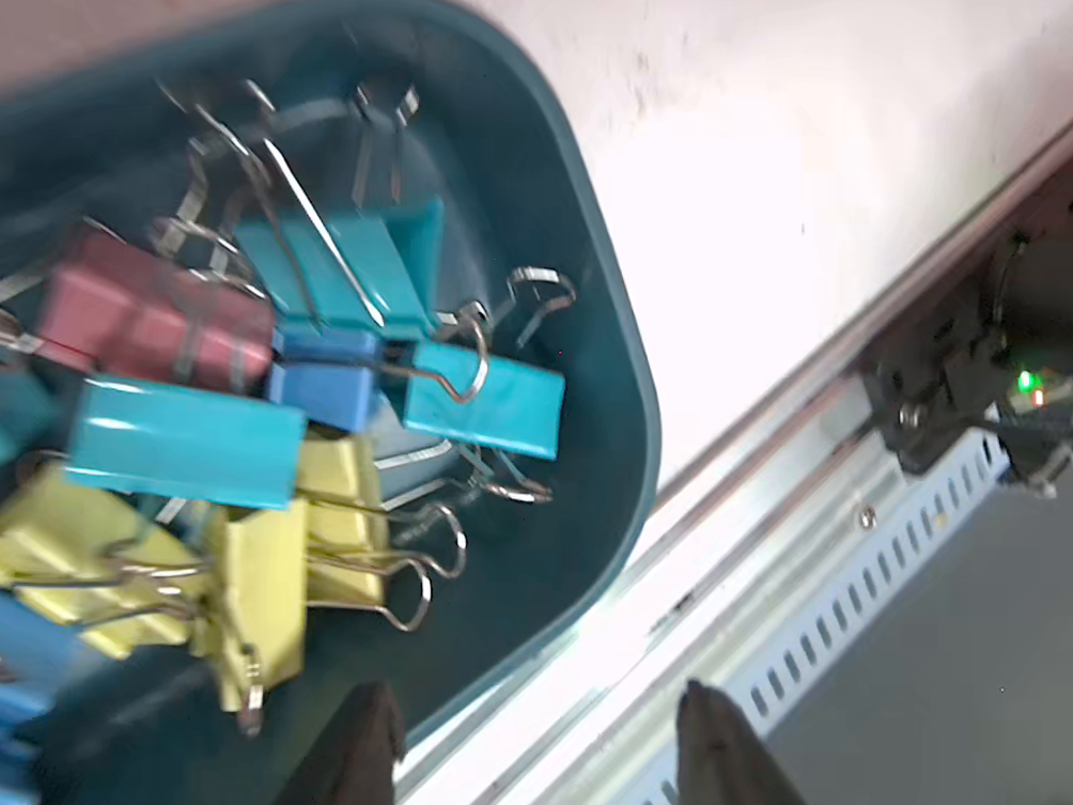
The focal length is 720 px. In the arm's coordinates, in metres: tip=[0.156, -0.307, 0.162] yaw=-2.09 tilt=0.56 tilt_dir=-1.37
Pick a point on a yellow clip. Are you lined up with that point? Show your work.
Yellow clip: at (47, 541)
Where the gripper would land: (348, 469)
Error right in the picture ≈ -0.072 m
Error up in the picture ≈ -0.007 m
Picture right, in the arm's axes = (cos(yaw), sin(yaw)) = (cos(-2.09), sin(-2.09)) = (-0.496, -0.868)
Picture up, in the arm's axes = (-sin(yaw), cos(yaw)) = (0.868, -0.496)
Move = error right · picture right + error up · picture up = -0.072 · (-0.496, -0.868) + (-0.007) · (0.868, -0.496) = (0.030, 0.066) m
Target = tip + move = (0.156, -0.307) + (0.030, 0.066) = (0.186, -0.241) m
Length of the move = √(0.030² + 0.066²) = 0.072 m
Lined up (within 0.02 m)? 0.072 ≥ 0.02, so no
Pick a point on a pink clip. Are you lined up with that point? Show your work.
Pink clip: at (139, 319)
Where the gripper would land: (348, 469)
Error right in the picture ≈ -0.050 m
Error up in the picture ≈ 0.043 m
Picture right, in the arm's axes = (cos(yaw), sin(yaw)) = (cos(-2.09), sin(-2.09)) = (-0.496, -0.868)
Picture up, in the arm's axes = (-sin(yaw), cos(yaw)) = (0.868, -0.496)
Move = error right · picture right + error up · picture up = -0.050 · (-0.496, -0.868) + 0.043 · (0.868, -0.496) = (0.062, 0.022) m
Target = tip + move = (0.156, -0.307) + (0.062, 0.022) = (0.218, -0.285) m
Length of the move = √(0.062² + 0.022²) = 0.066 m
Lined up (within 0.02 m)? 0.066 ≥ 0.02, so no
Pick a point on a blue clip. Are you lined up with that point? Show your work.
Blue clip: at (160, 438)
Where the gripper would land: (348, 469)
Error right in the picture ≈ -0.046 m
Error up in the picture ≈ 0.018 m
Picture right, in the arm's axes = (cos(yaw), sin(yaw)) = (cos(-2.09), sin(-2.09)) = (-0.496, -0.868)
Picture up, in the arm's axes = (-sin(yaw), cos(yaw)) = (0.868, -0.496)
Move = error right · picture right + error up · picture up = -0.046 · (-0.496, -0.868) + 0.018 · (0.868, -0.496) = (0.038, 0.031) m
Target = tip + move = (0.156, -0.307) + (0.038, 0.031) = (0.194, -0.276) m
Length of the move = √(0.038² + 0.031²) = 0.049 m
Lined up (within 0.02 m)? 0.049 ≥ 0.02, so no
